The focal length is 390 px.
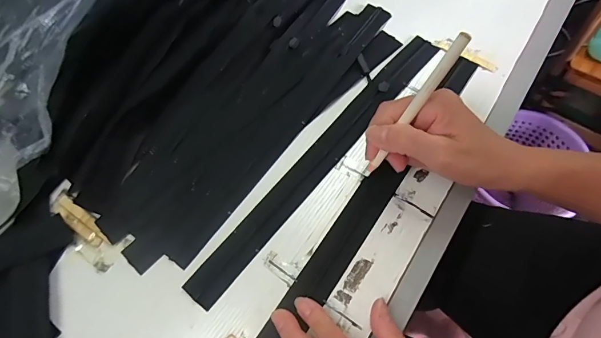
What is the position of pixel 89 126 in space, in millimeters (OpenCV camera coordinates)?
(-215, -43, 395)

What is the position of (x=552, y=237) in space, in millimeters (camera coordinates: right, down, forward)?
(292, 79, 449)

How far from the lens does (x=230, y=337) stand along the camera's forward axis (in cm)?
30.9

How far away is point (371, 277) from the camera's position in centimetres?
32.6

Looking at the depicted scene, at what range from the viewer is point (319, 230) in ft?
1.141

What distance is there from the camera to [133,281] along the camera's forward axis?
333 mm

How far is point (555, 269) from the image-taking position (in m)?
0.445

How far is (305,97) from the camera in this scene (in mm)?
405

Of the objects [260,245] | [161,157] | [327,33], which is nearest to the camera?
[260,245]

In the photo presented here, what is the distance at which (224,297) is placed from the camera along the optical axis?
1.060 ft

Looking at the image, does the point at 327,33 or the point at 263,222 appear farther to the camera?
the point at 327,33

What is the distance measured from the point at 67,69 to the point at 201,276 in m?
0.254

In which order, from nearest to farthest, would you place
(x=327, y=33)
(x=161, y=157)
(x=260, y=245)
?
(x=260, y=245) → (x=161, y=157) → (x=327, y=33)

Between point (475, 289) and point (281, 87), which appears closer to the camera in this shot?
point (281, 87)

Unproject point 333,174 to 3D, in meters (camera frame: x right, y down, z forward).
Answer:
(0.031, 0.005, 0.369)

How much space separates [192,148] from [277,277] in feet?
0.488

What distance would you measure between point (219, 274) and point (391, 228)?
0.155 m

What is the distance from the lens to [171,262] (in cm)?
33.9

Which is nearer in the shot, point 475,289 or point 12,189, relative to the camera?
point 12,189

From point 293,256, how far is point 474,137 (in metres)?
0.176

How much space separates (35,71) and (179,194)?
0.158 m

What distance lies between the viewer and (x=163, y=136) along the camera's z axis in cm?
38.3

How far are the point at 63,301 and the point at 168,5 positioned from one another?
12.50 inches
